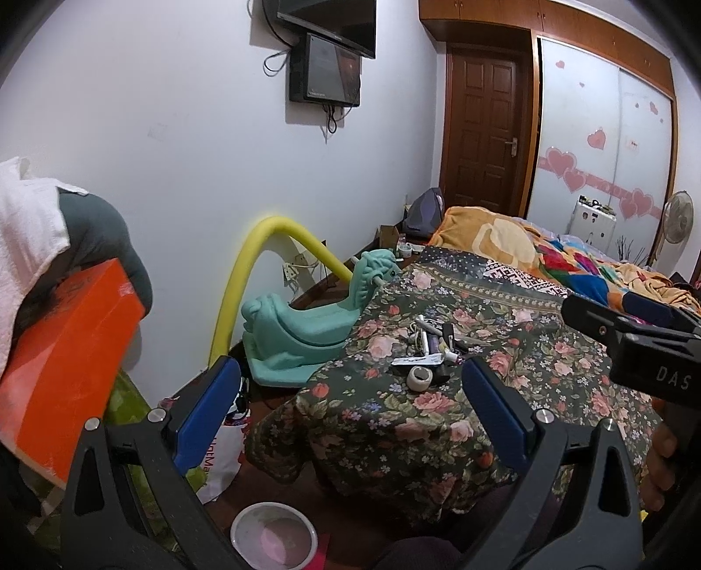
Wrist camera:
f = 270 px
Input: Tell me how far into the scene the floral cloth at x=548, y=364 sits, measured from the camera. Answer in mm. No need to be exact. Tell me briefly.
Output: Looks like 418 millimeters.
Input: What's the distance to the door at x=482, y=127 from the camera position? Answer in mm. No need to be exact. Answer in a sentence.
Output: I'd estimate 2210 millimeters.
Input: please estimate depth for the spot at x=198, y=118
Answer in mm. No need to be exact. Answer in a sentence.
Output: It's roughly 569 millimeters from the lens.
Input: How much distance separates the camera from the floral bedspread at x=438, y=395? Answer in mm. No need to be exact. Tell me briefly.
Output: Depth: 365 millimeters.
